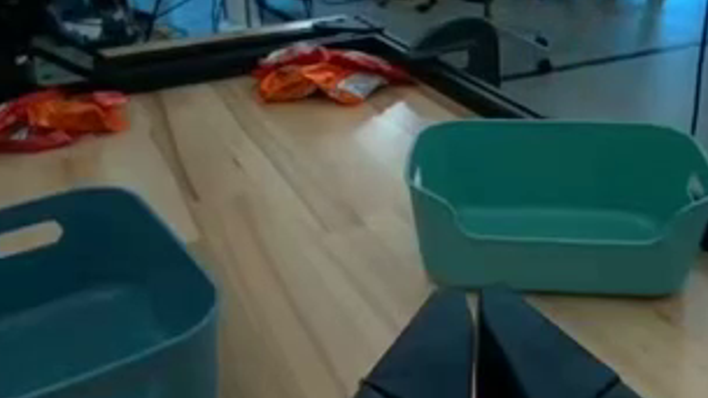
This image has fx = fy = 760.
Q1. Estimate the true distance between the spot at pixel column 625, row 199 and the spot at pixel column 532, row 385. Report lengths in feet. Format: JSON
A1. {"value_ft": 1.3}

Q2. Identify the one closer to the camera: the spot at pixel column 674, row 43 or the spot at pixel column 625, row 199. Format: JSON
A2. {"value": "spot at pixel column 625, row 199"}

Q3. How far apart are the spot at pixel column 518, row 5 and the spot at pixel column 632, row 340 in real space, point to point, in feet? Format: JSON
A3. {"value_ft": 13.2}

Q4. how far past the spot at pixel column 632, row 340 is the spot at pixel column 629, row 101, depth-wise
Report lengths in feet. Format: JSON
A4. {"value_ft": 8.2}

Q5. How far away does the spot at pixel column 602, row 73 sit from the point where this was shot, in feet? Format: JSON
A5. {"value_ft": 10.2}

